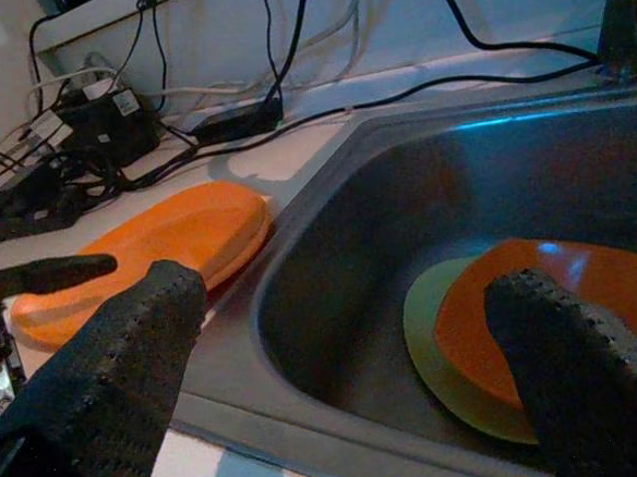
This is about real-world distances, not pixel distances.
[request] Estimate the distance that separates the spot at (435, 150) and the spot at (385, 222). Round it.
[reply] About 0.09 meters
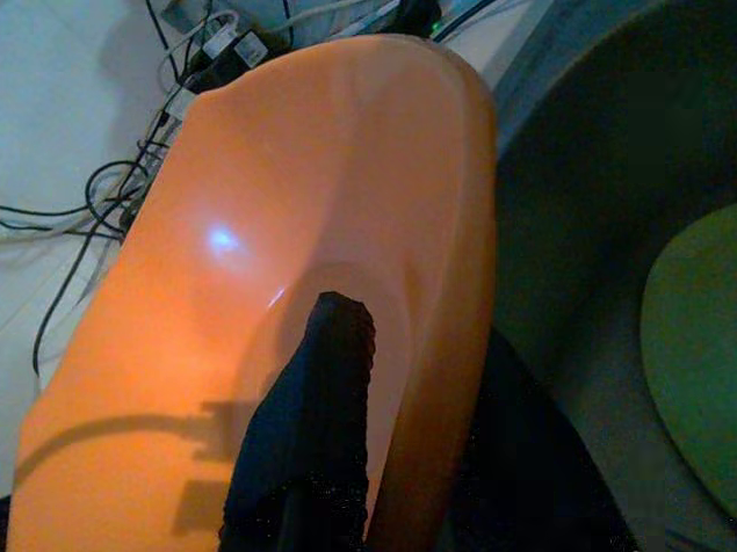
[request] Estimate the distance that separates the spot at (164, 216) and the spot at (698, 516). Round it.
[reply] About 0.31 meters
